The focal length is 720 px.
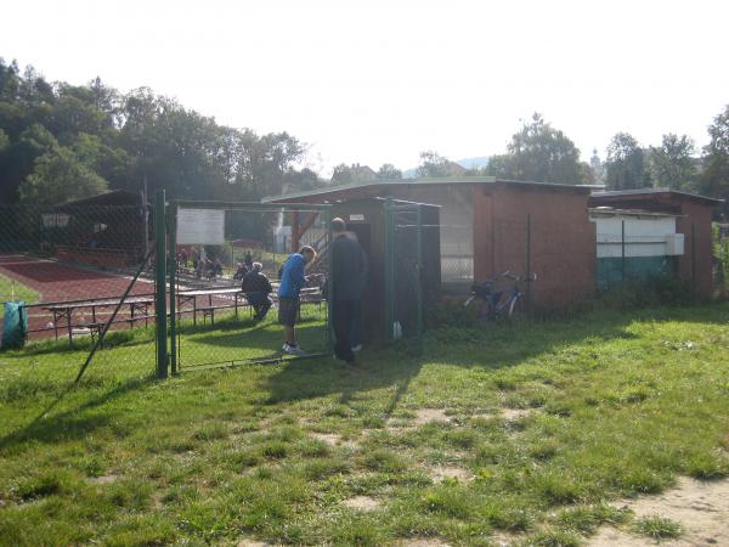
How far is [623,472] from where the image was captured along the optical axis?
4930 millimetres

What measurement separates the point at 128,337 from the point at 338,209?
4.15 metres

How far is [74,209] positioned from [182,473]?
8.29 metres

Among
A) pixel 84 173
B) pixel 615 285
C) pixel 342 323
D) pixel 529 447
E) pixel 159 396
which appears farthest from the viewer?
pixel 84 173

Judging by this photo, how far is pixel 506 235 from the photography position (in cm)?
1452

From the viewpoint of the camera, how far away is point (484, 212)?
568 inches

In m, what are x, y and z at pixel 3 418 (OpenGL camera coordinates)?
(-3.22, -1.29, -6.44)

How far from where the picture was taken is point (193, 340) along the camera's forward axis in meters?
11.7

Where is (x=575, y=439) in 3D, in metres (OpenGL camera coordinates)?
(1.68, -1.32, -5.75)

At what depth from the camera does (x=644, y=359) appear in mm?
9500

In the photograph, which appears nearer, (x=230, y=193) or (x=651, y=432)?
(x=651, y=432)

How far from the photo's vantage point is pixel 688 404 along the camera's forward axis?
6887 millimetres

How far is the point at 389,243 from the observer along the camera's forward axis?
10555mm

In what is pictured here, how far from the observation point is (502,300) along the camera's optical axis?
45.7 ft

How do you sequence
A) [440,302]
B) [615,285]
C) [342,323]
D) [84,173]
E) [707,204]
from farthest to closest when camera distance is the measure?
[84,173] → [707,204] → [615,285] → [440,302] → [342,323]

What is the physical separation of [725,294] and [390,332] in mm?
12791

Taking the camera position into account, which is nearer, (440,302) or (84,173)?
(440,302)

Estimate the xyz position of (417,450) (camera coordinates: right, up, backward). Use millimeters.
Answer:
(408, -1365, -5582)

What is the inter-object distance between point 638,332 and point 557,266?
150 inches

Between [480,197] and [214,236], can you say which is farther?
[480,197]

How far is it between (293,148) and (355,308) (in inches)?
2761

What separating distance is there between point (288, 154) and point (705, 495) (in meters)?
75.1

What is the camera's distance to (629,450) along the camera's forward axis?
213 inches
